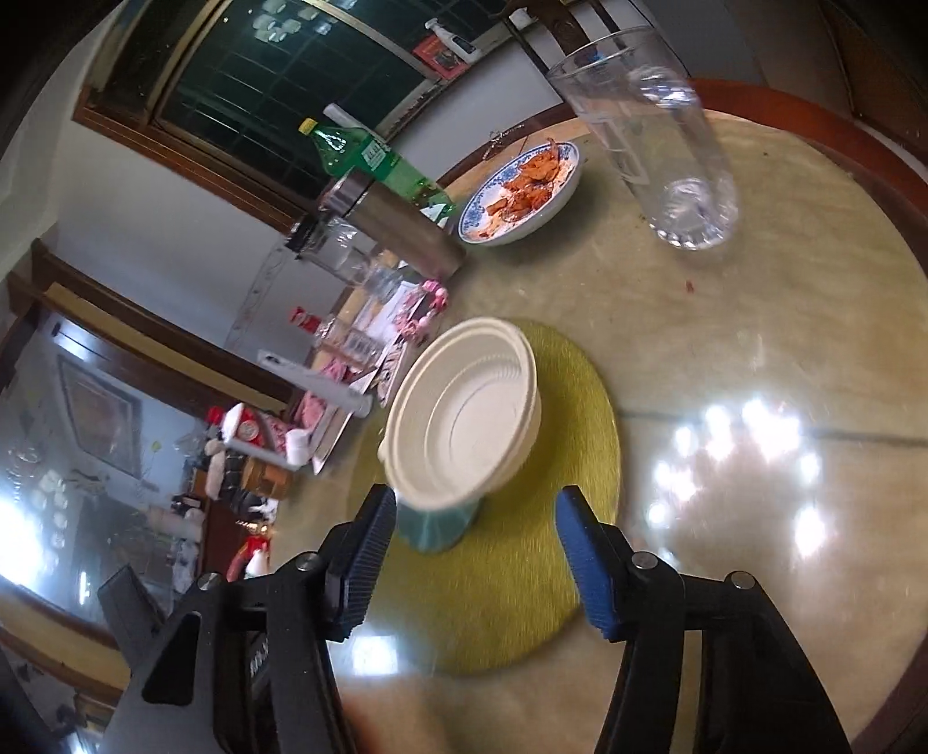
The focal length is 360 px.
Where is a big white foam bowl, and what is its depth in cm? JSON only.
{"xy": [465, 414], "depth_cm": 30.5}
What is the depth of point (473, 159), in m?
0.657
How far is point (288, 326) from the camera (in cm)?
173.5
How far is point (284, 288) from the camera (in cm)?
156.0
